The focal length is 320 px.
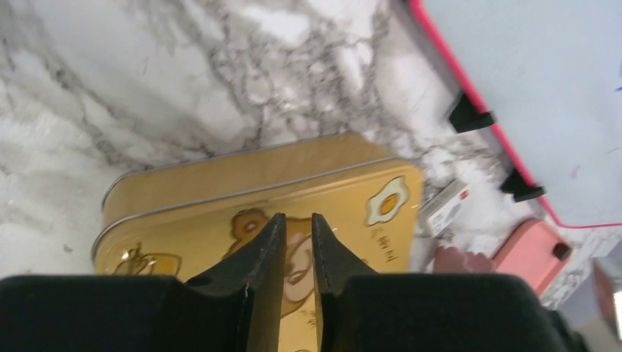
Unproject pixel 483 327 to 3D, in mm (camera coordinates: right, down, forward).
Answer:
(17, 15, 31)

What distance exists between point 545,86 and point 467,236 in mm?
207

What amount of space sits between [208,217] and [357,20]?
0.150m

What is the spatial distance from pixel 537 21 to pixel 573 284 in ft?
2.356

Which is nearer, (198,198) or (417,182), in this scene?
(198,198)

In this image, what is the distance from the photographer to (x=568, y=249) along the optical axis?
505mm

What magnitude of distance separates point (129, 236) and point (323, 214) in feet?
0.308

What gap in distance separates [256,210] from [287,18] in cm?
11.0

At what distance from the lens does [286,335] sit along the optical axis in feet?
0.690

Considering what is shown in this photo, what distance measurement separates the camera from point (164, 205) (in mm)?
149

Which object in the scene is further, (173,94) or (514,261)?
(514,261)

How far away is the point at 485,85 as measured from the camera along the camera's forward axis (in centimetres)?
23.0

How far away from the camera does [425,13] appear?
191 millimetres

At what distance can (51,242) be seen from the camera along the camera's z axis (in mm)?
177

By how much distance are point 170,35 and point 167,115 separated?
0.041m

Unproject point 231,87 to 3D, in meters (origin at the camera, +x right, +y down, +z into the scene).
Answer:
(-0.045, -0.051, 0.184)

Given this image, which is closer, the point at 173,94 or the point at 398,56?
the point at 173,94

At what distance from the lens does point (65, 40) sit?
14.3cm

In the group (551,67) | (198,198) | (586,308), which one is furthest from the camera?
(586,308)

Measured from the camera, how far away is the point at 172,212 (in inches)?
5.69

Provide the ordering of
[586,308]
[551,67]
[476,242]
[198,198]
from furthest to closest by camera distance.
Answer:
[586,308]
[476,242]
[551,67]
[198,198]

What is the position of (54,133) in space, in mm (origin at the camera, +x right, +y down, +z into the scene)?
(-126, -21, 156)

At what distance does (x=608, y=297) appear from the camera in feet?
0.643
